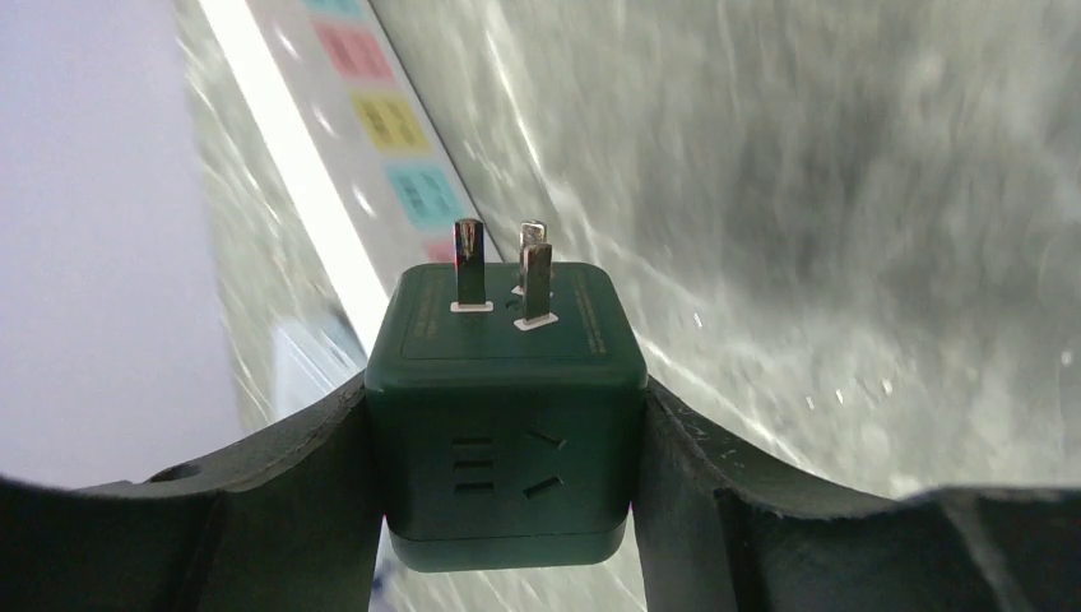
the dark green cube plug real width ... 5 cm
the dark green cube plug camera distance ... 10 cm
